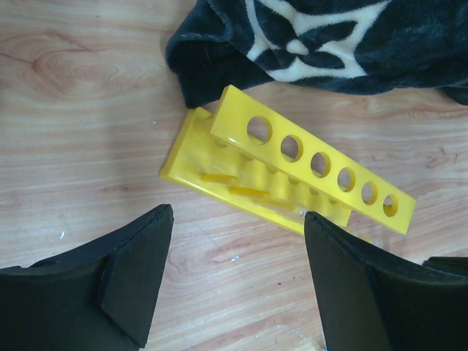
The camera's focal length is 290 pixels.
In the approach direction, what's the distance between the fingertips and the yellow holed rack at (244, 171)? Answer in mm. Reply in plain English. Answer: 113 mm from the fingertips.
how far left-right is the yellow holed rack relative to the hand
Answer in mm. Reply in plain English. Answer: It's 4 mm right.
